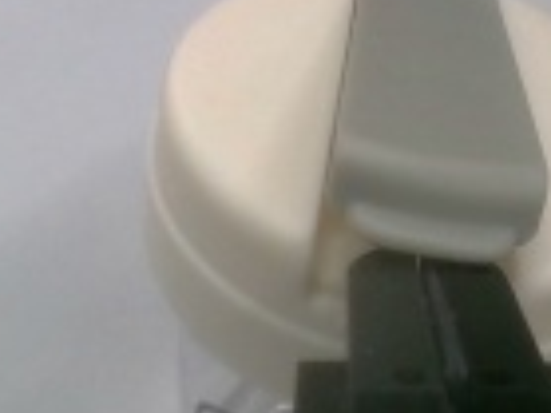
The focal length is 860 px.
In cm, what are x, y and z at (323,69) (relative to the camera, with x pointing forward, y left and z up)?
(12.1, -0.7, 1.9)

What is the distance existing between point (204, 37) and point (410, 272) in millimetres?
48

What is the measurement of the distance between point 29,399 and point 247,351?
13.8 centimetres

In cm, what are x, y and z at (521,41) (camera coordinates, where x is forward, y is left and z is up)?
(14.0, -4.0, 2.7)

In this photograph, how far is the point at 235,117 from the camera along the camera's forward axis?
0.104 m

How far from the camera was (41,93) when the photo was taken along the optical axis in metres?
0.313

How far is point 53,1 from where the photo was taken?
0.355 metres

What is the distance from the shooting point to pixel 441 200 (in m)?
0.093

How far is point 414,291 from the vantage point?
0.090m

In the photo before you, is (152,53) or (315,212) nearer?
(315,212)

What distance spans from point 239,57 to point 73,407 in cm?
13.4

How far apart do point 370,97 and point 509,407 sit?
42 mm

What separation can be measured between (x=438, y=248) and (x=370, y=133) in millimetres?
15

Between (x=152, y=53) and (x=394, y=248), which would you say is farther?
(x=152, y=53)

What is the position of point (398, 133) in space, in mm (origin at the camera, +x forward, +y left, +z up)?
(96, -14, 8)

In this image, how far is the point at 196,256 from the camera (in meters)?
0.100

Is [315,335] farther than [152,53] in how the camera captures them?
No

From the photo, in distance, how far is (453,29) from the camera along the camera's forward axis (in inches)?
5.14

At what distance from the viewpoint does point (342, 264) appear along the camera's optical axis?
0.095 meters

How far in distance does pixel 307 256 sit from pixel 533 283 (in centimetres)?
2.6

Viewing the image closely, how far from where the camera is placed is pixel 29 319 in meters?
0.241
